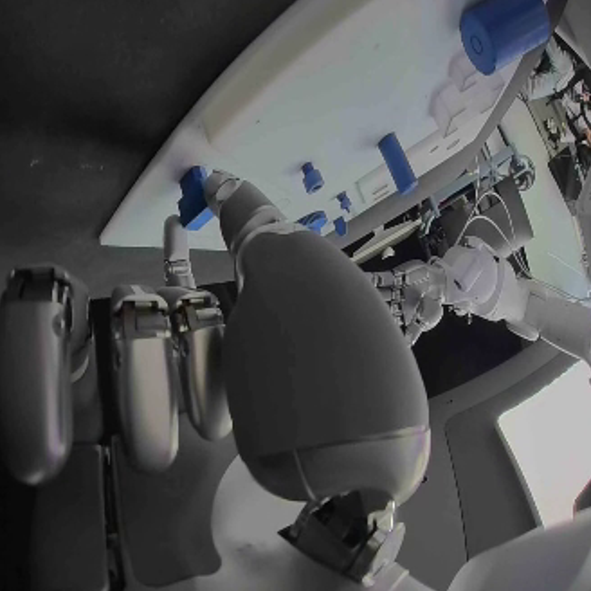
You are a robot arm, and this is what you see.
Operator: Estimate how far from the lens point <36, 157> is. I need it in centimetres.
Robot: about 5.8 cm
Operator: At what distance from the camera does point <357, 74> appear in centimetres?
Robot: about 9.5 cm
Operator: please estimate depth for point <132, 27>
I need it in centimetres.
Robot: about 4.7 cm
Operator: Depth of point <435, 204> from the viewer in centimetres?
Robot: about 128.6 cm
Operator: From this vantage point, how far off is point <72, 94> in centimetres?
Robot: about 5.1 cm
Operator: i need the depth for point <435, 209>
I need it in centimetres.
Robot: about 129.8 cm
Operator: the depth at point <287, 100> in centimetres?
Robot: about 9.1 cm
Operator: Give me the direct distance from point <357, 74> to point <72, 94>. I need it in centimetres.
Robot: about 12.4 cm
